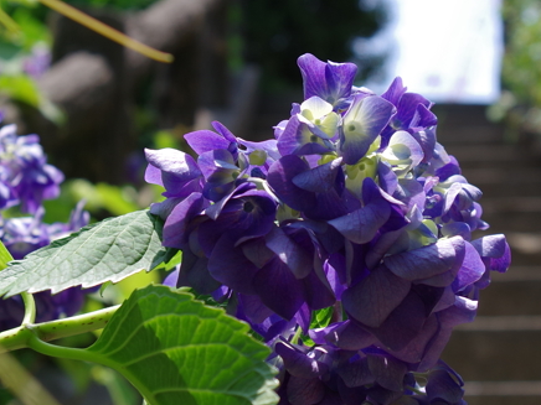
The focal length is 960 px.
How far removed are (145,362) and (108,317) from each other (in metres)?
0.05

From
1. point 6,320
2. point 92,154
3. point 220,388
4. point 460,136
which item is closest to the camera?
point 220,388

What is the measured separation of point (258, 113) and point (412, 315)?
474 cm

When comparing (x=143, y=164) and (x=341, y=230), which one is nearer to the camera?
(x=341, y=230)

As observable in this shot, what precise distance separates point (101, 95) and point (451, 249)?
1.45 meters

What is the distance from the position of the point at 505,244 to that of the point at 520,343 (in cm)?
233

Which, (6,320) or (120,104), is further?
(120,104)

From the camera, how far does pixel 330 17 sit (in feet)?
29.5

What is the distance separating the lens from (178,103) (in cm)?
322

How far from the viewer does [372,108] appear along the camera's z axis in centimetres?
42

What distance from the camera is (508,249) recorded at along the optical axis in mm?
467

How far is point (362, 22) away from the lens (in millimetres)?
9138

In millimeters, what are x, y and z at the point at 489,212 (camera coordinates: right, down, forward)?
(845, 39, 3664)

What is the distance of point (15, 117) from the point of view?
4.50 ft

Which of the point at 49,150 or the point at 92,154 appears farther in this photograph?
the point at 92,154

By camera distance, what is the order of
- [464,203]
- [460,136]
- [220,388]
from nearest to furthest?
[220,388], [464,203], [460,136]

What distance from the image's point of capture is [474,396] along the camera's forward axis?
7.49ft

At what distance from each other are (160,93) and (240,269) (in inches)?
111

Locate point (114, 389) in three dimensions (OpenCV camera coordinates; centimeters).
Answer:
(-22, 26, 138)

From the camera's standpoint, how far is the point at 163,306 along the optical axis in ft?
1.25

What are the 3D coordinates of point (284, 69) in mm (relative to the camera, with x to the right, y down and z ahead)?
(134, -1220, 8827)

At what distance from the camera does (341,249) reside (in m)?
0.40

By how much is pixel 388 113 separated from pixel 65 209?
26.9 inches
